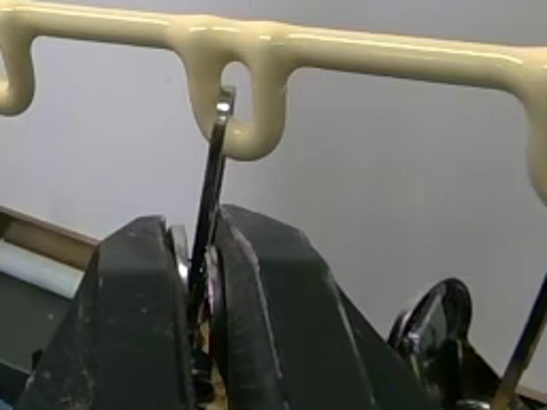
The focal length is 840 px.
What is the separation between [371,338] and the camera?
79 millimetres

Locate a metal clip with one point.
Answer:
(211, 156)

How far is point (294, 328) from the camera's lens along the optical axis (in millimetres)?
75

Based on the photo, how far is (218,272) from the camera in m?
0.09

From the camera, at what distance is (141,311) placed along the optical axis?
0.08m

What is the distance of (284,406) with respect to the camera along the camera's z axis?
0.222 ft

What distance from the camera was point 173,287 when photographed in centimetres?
8.0

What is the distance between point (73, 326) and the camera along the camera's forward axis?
0.08 m

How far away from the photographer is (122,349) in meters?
0.07
